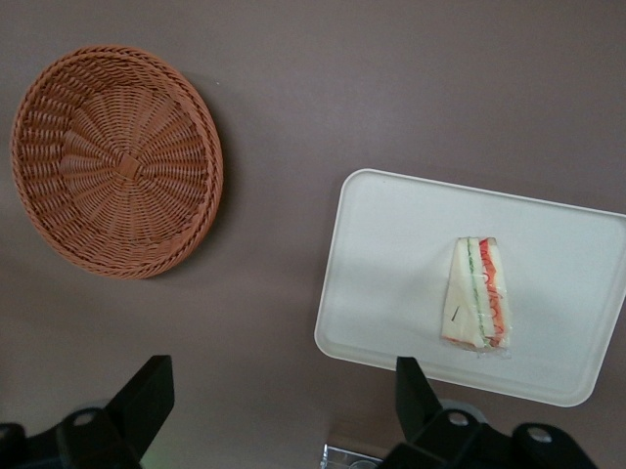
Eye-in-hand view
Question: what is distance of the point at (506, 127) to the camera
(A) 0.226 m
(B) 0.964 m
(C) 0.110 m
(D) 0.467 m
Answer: D

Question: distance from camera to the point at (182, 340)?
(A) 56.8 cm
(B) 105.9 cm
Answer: A

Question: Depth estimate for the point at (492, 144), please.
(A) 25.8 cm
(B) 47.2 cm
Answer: B

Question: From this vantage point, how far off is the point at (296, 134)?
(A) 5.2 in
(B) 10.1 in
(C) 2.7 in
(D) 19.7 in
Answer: D

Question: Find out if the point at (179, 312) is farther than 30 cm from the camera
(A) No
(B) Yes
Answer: B

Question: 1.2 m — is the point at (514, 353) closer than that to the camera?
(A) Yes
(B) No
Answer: A

